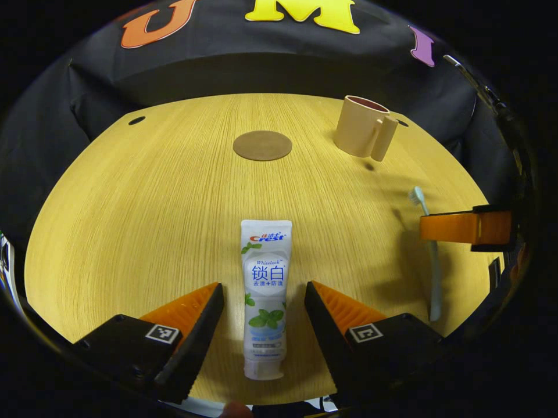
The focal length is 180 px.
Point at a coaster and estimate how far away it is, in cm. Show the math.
Position in the image: (262, 145)
Edge pixels: (232, 145), (292, 145)
Span in pixels = 292 - 232 = 60 px
Physical span ≈ 8.4 cm
Depth = focal length · physical span / span in pixels = 180 · 8.4 / 60 = 25.2 cm
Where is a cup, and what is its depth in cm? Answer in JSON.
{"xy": [361, 127], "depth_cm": 20.2}
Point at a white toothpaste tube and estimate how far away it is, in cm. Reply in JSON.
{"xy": [265, 290], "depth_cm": 11.5}
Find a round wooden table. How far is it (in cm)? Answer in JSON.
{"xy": [140, 220], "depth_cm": 16.4}
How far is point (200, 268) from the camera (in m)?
0.141
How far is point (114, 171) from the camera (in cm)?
21.0
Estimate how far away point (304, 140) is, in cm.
25.9
